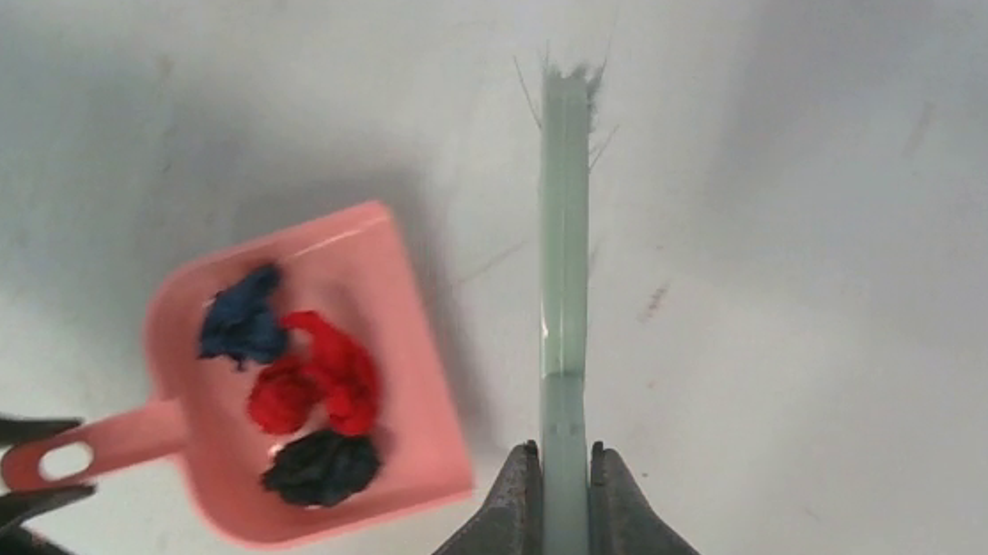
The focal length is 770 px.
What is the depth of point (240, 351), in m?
0.363
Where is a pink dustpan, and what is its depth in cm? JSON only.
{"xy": [343, 259], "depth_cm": 37.4}
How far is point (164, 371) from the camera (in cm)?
35.4
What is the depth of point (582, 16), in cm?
36.2
